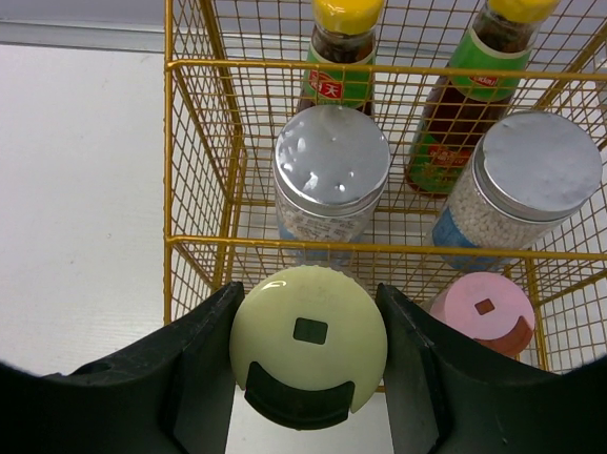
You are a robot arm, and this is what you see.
The spot at pixel (129, 351) lies at roughly 3 inches from the camera.
The estimated depth of the spot at pixel (99, 63) from the camera is 18 inches.
A straight line from the spot at pixel (367, 231) to the spot at pixel (23, 11) would be 19 inches long.
As the crow flies, the spot at pixel (413, 70) to the spot at pixel (418, 400) is 6 inches.
Judging by eye, the spot at pixel (400, 356) is 4 inches from the camera.
When the spot at pixel (367, 231) and the spot at pixel (413, 70) are compared by distance to the camera, the closer is the spot at pixel (413, 70).
Comparing the spot at pixel (418, 400) with the spot at pixel (23, 11), the object at greater depth is the spot at pixel (23, 11).
